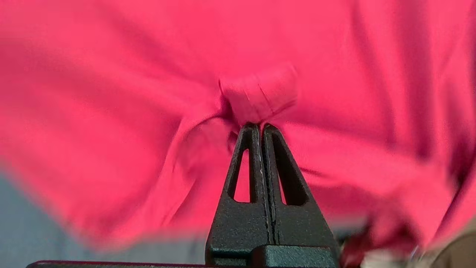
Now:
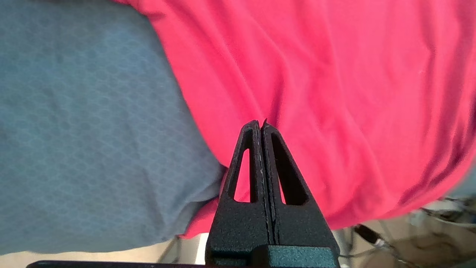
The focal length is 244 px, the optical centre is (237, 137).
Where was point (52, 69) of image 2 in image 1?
out of view
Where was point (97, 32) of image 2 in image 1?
out of view
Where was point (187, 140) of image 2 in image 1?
[25, 203]
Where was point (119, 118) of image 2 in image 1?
out of view
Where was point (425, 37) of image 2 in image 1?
out of view
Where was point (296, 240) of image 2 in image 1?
on the gripper
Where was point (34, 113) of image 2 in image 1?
out of view
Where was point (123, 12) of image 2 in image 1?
out of view
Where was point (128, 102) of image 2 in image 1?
out of view
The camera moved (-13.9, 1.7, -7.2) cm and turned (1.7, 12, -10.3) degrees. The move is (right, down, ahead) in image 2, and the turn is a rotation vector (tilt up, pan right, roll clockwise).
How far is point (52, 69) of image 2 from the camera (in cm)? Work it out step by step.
Same point in image 1: out of view, so can't triangulate
Estimated depth ≈ 16.5 cm
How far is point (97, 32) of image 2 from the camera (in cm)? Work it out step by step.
Same point in image 1: out of view, so can't triangulate
Estimated depth ≈ 16.7 cm
